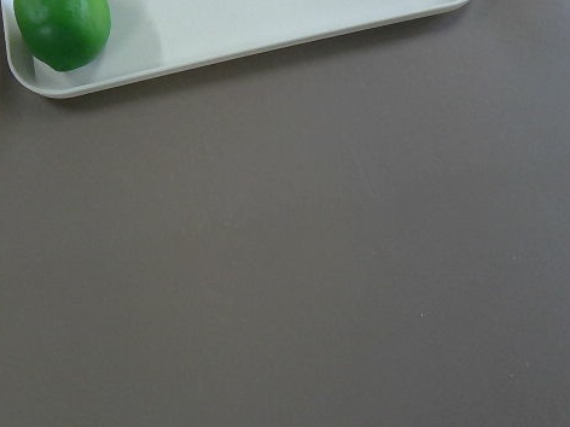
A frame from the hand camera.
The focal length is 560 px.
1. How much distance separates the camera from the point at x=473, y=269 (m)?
0.322 m
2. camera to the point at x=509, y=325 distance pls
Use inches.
12.4 in
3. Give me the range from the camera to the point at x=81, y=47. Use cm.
32.2 cm
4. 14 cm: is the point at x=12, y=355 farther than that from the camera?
yes
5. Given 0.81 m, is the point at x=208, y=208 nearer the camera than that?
yes
